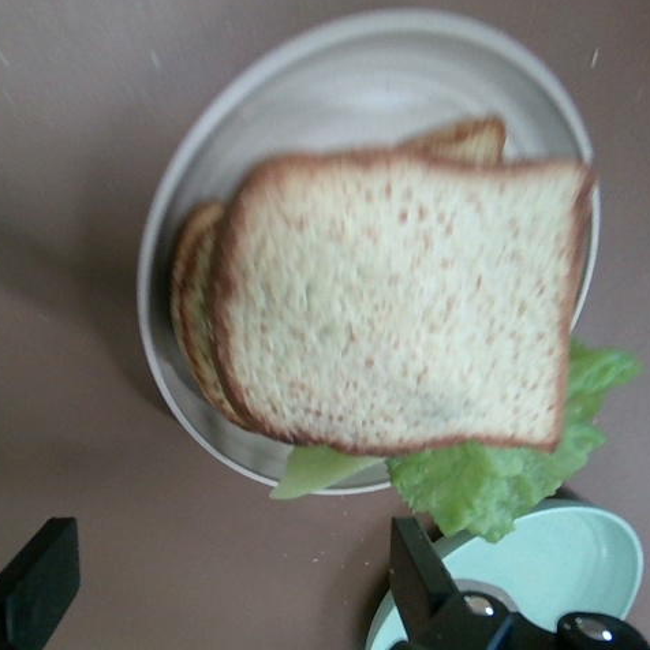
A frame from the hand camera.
Find the lettuce. Give the pixel, then the depth in cm.

497,474, 18.4 cm

